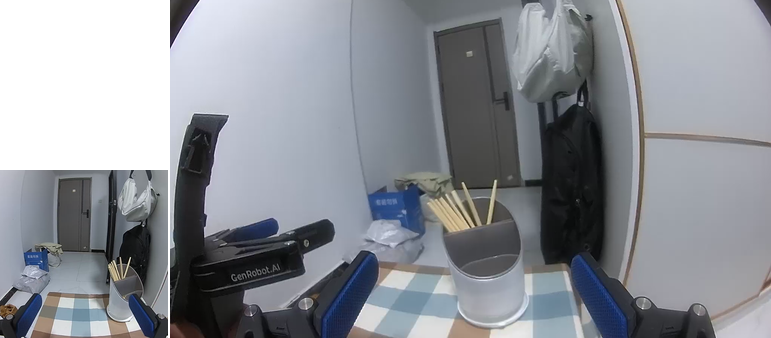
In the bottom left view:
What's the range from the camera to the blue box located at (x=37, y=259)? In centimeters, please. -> 126.7 cm
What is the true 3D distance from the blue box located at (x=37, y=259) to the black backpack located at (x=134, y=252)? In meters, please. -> 1.176 m
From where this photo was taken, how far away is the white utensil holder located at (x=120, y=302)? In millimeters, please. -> 259 mm
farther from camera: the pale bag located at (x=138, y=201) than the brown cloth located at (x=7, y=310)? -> no
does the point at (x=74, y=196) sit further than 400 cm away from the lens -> no
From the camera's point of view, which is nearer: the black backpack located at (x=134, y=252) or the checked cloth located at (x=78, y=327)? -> the checked cloth
